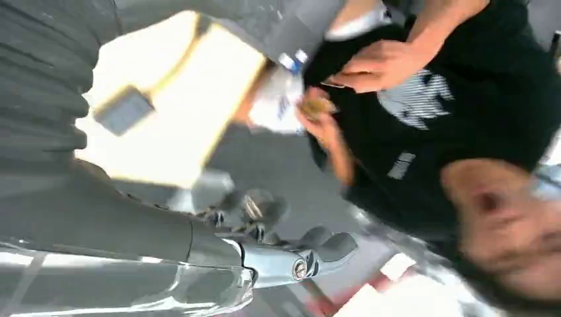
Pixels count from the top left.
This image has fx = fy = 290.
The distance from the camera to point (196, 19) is 0.402 metres.
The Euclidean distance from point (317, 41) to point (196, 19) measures 0.271 metres.
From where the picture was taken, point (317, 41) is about 0.586 metres away.
